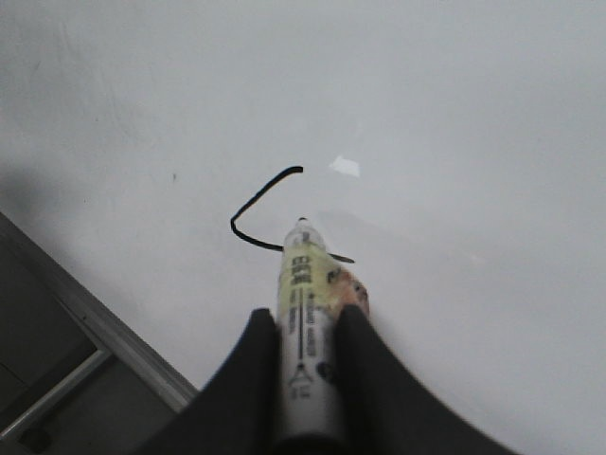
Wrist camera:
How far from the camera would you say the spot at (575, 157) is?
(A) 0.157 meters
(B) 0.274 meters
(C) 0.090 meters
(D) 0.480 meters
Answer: (A)
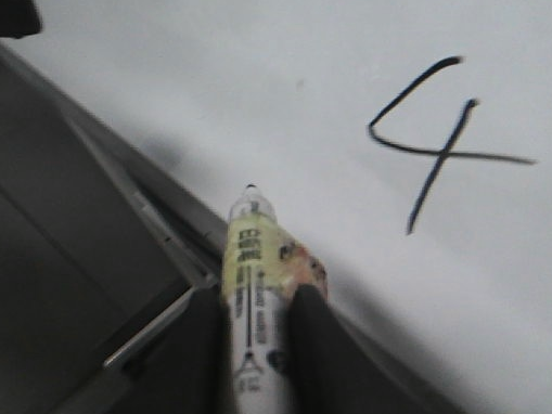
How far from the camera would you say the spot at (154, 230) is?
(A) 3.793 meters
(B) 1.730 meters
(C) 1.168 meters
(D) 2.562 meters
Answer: (C)
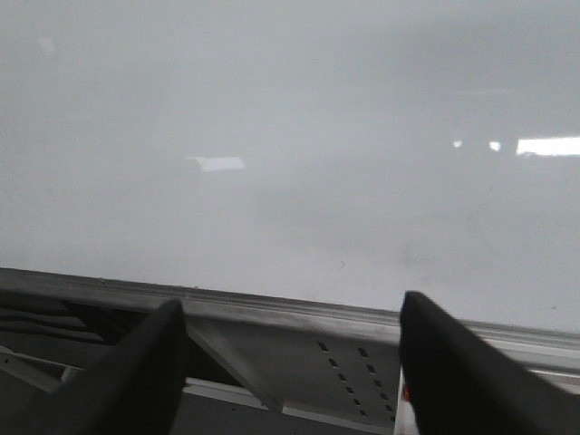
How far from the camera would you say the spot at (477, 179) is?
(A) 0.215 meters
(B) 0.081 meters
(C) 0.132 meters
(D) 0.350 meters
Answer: (A)
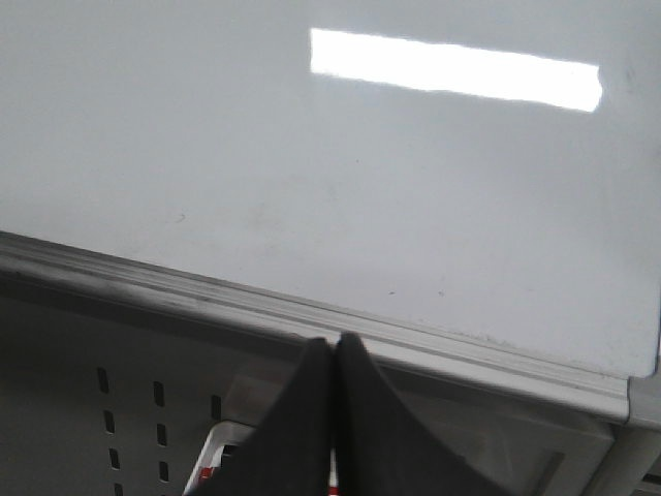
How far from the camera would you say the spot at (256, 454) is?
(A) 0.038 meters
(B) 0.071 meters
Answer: (B)
